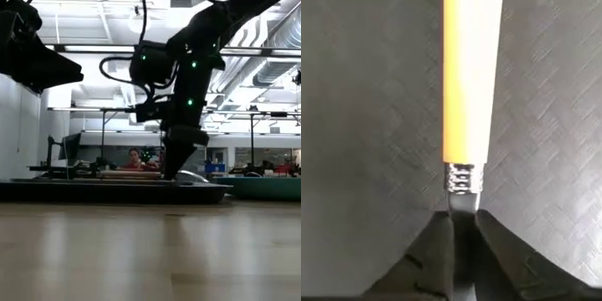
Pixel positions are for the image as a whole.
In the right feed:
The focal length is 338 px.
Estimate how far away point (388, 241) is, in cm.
13.8
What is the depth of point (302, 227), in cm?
12.9
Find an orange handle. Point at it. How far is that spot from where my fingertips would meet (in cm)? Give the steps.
Where the fingertips would meet: pixel (460, 223), depth ≈ 10.9 cm
Orange handle: pixel (472, 74), depth ≈ 9.1 cm
Ahead = object depth - fingertip depth = 9.1 - 10.9 = -1.8 cm
Right of the fingertips ≈ 0.2 cm
Down from the fingertips ≈ -4.3 cm
Straight-line distance = sqrt(ahead^2 + right^2 + down^2) = sqrt((-1.8)^2 + 0.2^2 + (-4.3)^2) = 4.7 cm
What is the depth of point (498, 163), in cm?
14.6
